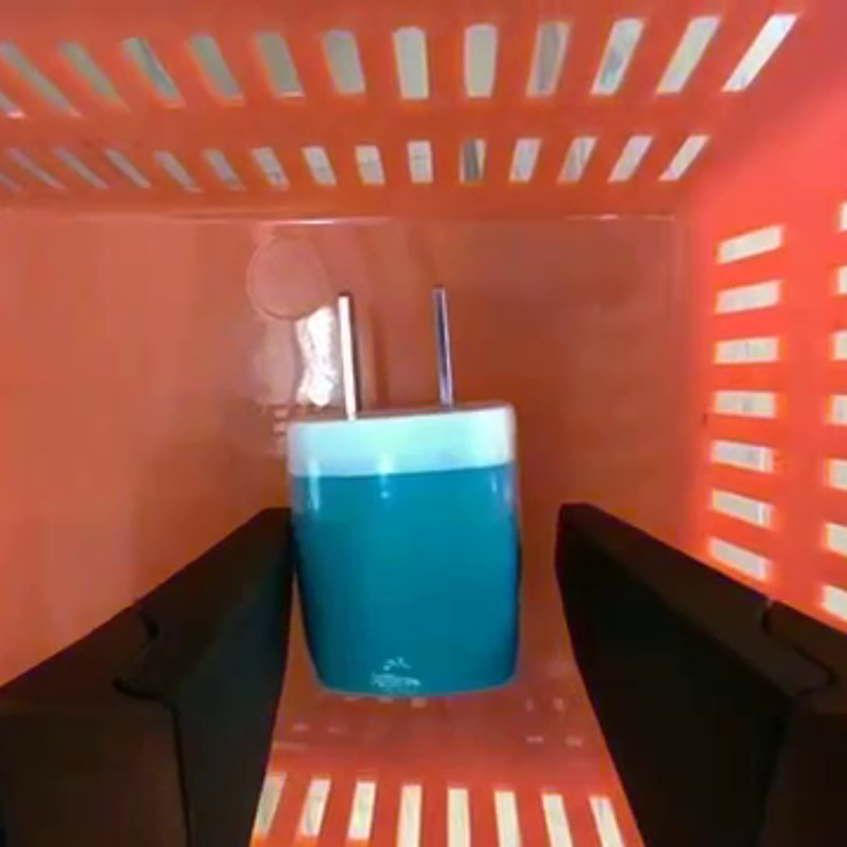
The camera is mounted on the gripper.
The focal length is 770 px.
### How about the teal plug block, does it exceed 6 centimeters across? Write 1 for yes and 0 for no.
0

